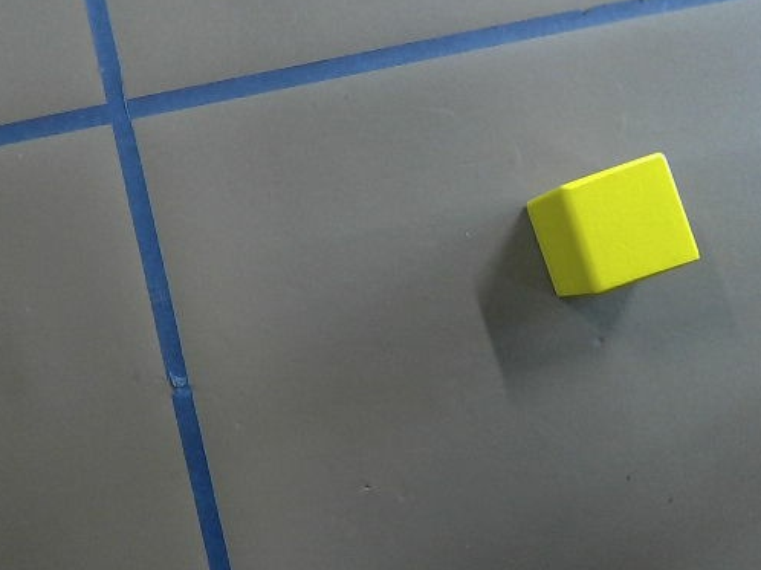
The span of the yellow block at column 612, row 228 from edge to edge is 2.4in.
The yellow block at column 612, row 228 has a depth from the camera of 11.9in.
